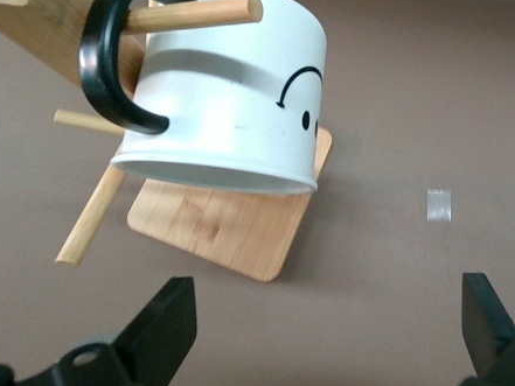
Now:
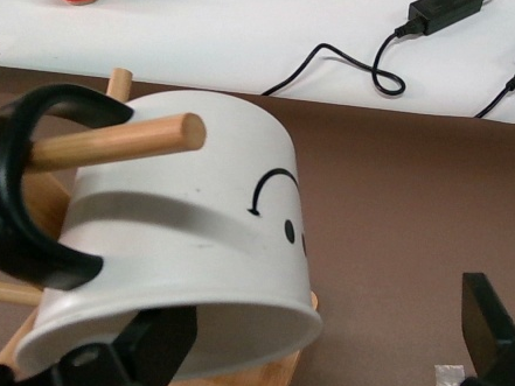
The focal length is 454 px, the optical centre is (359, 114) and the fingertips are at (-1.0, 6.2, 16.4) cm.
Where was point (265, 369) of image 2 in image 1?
[288, 194]
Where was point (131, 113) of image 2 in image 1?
out of view
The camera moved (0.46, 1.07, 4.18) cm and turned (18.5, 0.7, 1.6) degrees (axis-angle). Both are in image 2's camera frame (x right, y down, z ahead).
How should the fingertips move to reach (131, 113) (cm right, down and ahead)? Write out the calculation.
In image 1: out of view, so can't triangulate
Depth ≈ 15.0 cm
Right of the camera = (x - centre x) × depth / focal length = (131 - 359) × 15.0 / 454 = -7.5 cm
Down from the camera = (y - centre y) × depth / focal length = (113 - 114) × 15.0 / 454 = 0.0 cm
From the fingertips = (right, down, depth) - fingertips = (-7.5, 0.0, 15.0) - (-1.0, 6.2, 16.4) = (-6.5, -6.2, -1.4) cm
Would the fingertips close on that exact spot? no
